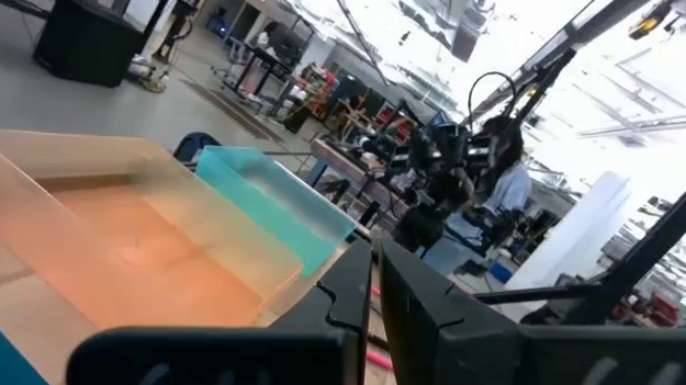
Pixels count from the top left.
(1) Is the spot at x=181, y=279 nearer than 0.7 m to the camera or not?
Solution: Yes
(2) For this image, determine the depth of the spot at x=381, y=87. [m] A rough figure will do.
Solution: That's 4.78 m.
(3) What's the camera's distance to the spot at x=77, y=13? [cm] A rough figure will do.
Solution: It's roughly 261 cm from the lens.
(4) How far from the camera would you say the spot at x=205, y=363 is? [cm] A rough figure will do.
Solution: Depth: 4 cm.
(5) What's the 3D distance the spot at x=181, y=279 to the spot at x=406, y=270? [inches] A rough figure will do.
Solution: I'd say 13 in.
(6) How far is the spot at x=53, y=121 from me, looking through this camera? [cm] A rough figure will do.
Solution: 216 cm, roughly.
